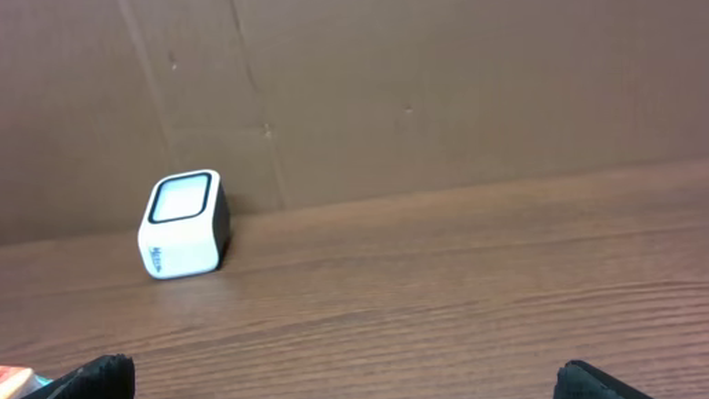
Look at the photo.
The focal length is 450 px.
Measured from the camera, point (139,132) is 62.6 centimetres away.
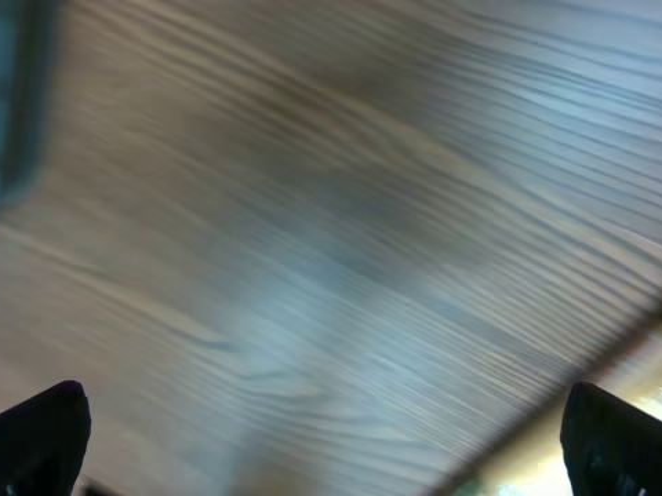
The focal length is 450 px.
Measured from the camera, point (293,302) is 25.8 centimetres away.
